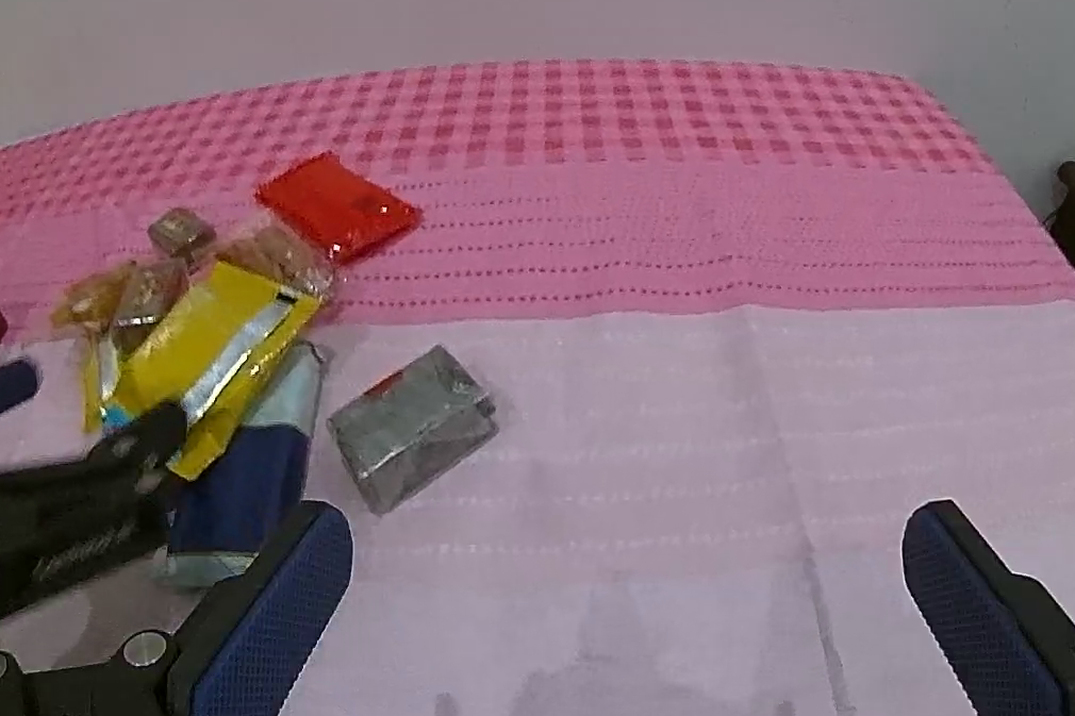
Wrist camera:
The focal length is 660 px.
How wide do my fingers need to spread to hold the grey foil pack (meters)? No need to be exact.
Best guess: 0.04 m.
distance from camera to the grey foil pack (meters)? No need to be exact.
Estimated at 0.23 m.
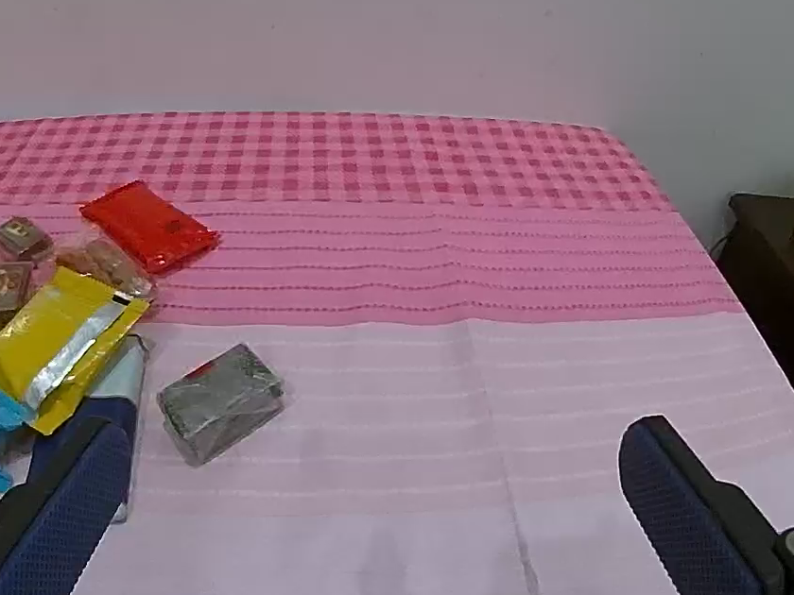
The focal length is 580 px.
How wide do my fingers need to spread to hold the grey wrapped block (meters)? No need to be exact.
Best guess: 0.04 m.
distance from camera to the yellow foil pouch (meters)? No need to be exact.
Estimated at 0.29 m.
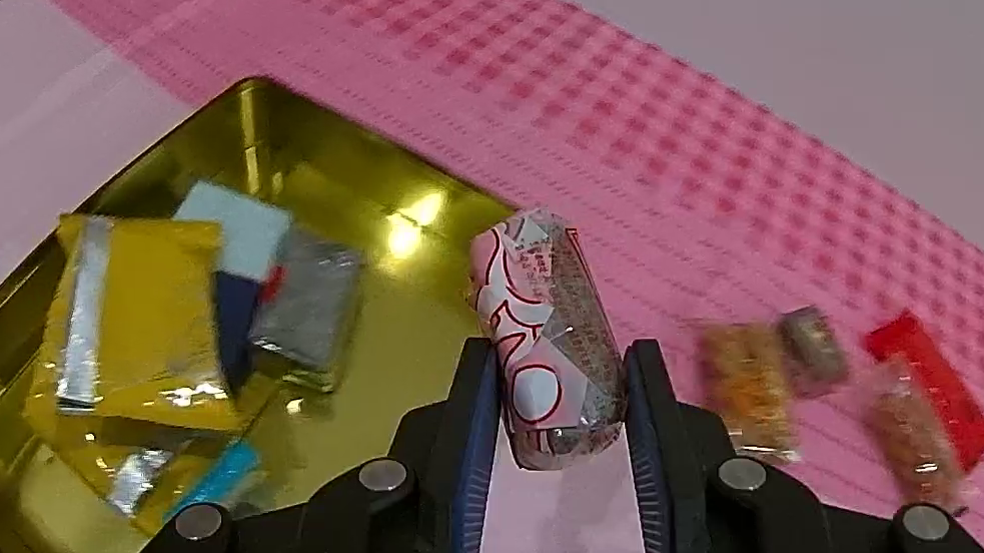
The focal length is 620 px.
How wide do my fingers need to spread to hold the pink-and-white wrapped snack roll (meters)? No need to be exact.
Best guess: 0.02 m.
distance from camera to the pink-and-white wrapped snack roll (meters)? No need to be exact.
Estimated at 0.12 m.
